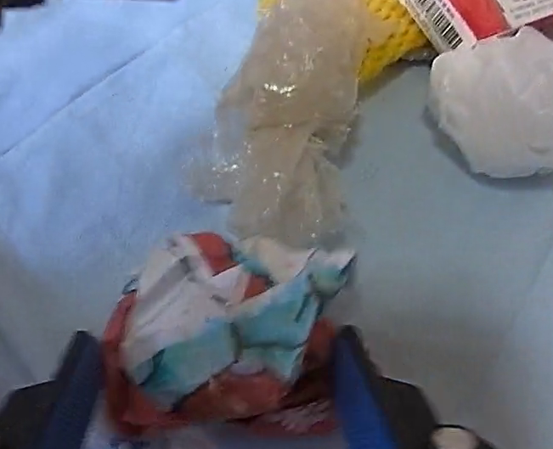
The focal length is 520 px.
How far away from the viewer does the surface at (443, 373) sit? Depth: 0.154 metres.
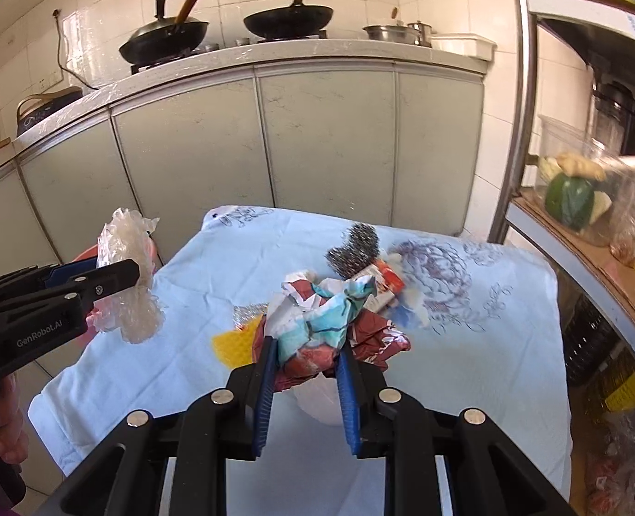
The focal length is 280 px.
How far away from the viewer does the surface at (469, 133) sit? Depth: 0.851 metres.
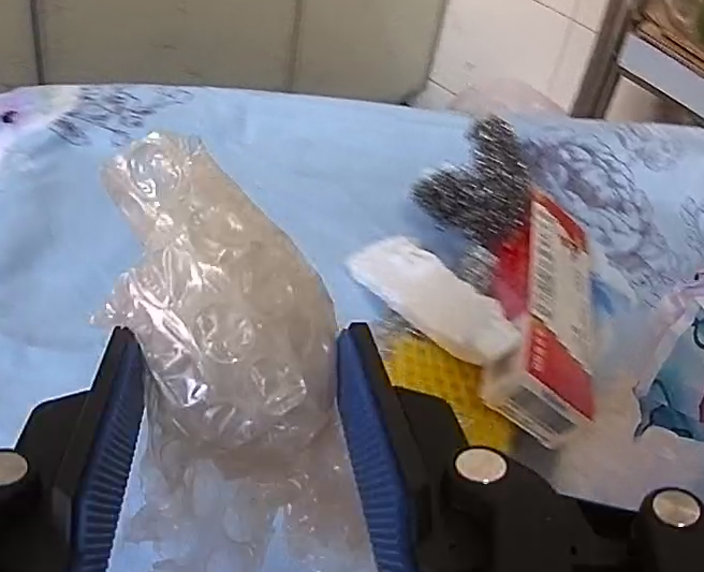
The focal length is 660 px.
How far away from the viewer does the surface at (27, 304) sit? Depth: 0.264 metres.
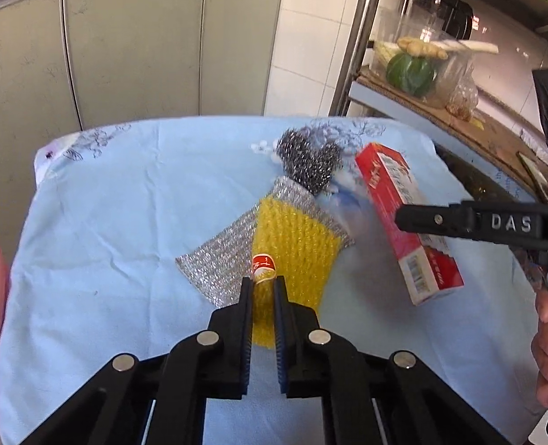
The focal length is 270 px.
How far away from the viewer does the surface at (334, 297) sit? Depth: 0.195 metres.
